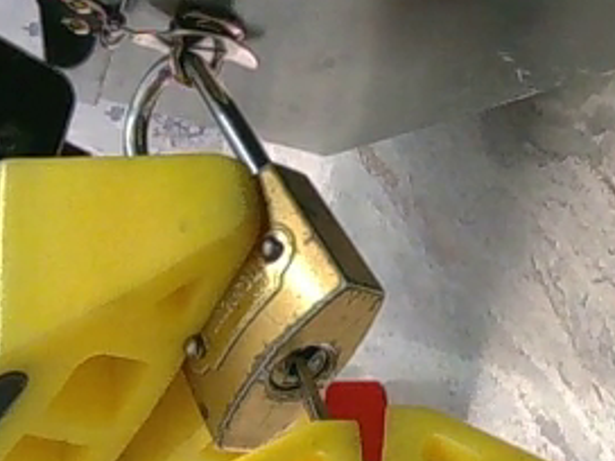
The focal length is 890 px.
Prompt: Distance between the padlock located at (x=288, y=315) and pixel (x=215, y=166) please
Reply in plain English.
Response: Looks like 0.022 meters.

Prompt: Checking: how far is pixel (x=111, y=272) from my camera right now? Reply in plain English.
Response: It's about 0.105 meters away.

Prompt: what depth is the key located at (x=306, y=378) at
Reply in plain English.
Response: It's roughly 0.110 meters from the lens.

Prompt: Please tell me the depth of the padlock located at (x=288, y=315) as seen from the camera. Reply in plain English.
Response: About 0.104 meters.

Prompt: Out of pixel (x=177, y=233) and pixel (x=494, y=398), which one is the farther away? Reply in plain English.
Response: Pixel (x=494, y=398) is more distant.

Prompt: At what distance from the camera does pixel (x=215, y=166) appear? Reply in plain English.
Response: About 0.113 meters.

Prompt: What is the distance between the camera and pixel (x=586, y=281)? Reply in plain English.
Response: 0.185 meters, roughly.

